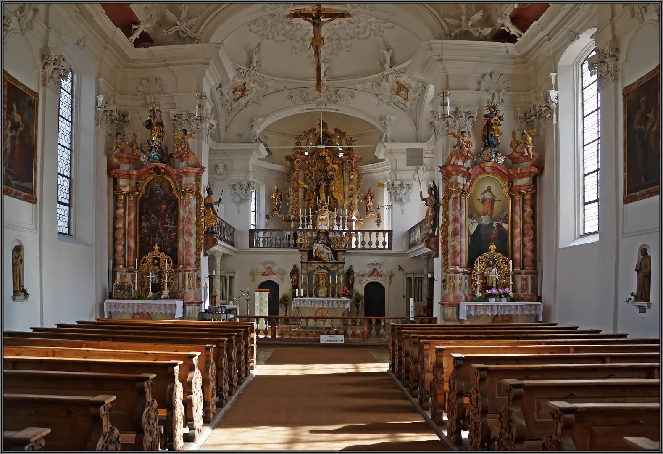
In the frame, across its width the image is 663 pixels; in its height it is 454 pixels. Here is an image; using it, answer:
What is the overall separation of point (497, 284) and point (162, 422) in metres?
9.97

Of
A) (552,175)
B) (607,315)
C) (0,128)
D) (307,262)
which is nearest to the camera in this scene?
(0,128)

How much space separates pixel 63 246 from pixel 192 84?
550 centimetres

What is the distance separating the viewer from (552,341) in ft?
23.4

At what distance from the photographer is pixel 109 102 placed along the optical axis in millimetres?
13836

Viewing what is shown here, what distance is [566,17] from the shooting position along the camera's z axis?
11844 millimetres

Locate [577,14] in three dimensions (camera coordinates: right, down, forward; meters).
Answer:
(5.29, -4.57, 11.49)

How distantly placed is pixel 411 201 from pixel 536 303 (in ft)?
32.3

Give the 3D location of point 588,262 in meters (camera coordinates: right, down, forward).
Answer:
(5.39, 0.74, 11.24)

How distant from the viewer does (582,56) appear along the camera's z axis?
41.3ft

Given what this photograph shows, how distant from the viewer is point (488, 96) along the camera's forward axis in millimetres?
13992

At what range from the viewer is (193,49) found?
1417 centimetres

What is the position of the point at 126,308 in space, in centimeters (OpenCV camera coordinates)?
(-512, 203, 1334)

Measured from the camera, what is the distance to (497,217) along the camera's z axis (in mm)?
13469

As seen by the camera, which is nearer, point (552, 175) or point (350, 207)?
point (552, 175)

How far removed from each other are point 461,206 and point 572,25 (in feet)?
15.5

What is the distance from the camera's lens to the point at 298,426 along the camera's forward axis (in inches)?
236

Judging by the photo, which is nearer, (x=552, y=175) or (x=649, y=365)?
(x=649, y=365)

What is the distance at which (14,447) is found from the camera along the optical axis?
271 cm

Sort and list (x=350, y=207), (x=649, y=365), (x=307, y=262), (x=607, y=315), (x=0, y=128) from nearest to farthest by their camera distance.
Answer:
1. (x=649, y=365)
2. (x=0, y=128)
3. (x=607, y=315)
4. (x=307, y=262)
5. (x=350, y=207)

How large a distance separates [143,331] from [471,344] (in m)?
4.99

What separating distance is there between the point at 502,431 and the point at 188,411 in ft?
10.2
